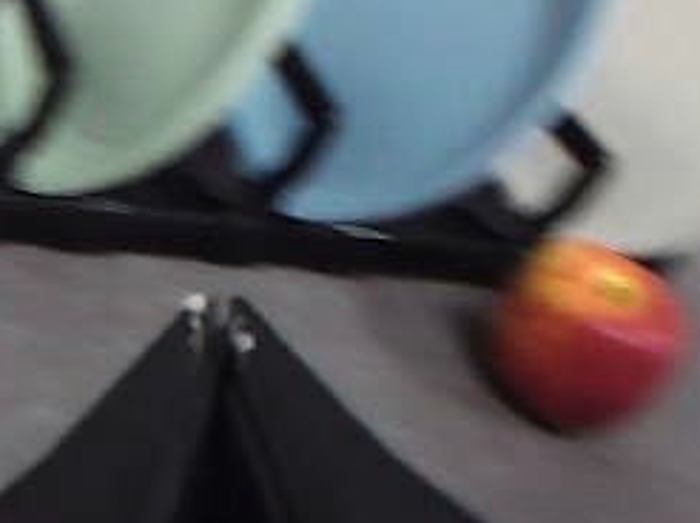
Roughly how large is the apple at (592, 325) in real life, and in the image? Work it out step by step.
Physical span ≈ 7.3 cm
Edge pixels: (527, 408), (640, 266)
Span in pixels = √((640 − 527)² + (408 − 266)²) = 181 px
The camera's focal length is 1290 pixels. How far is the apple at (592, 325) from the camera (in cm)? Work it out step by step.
Depth = focal length × physical span ÷ span in pixels = 1290 × 7.3 ÷ 181 = 52.0 cm
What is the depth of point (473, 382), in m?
0.531
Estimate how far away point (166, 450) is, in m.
0.097
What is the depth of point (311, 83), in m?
0.528
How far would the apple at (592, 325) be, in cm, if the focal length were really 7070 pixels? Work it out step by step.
Depth = focal length × physical span ÷ span in pixels = 7070 × 7.3 ÷ 181 = 285.1 cm
